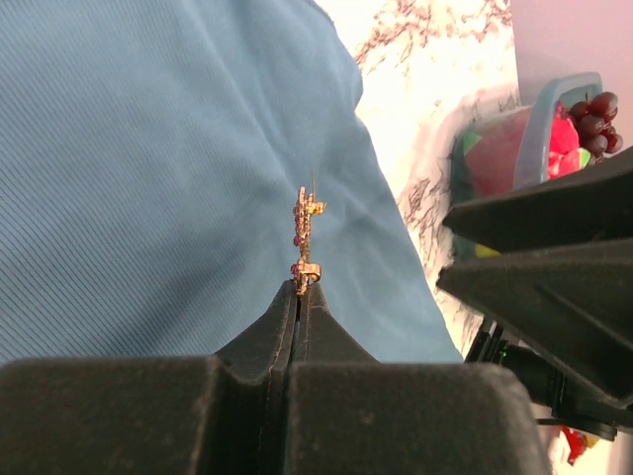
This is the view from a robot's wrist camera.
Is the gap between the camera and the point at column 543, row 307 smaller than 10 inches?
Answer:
yes
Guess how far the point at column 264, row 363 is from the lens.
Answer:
~2.9 inches
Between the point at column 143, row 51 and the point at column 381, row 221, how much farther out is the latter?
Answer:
~5.0 inches
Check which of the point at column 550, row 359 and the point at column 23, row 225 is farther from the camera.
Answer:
the point at column 550, row 359
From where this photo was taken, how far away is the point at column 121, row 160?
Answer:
~5.3 inches
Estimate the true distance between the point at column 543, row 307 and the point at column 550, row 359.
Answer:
~1.0 inches
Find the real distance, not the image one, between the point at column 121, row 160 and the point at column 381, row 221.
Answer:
~6.8 inches
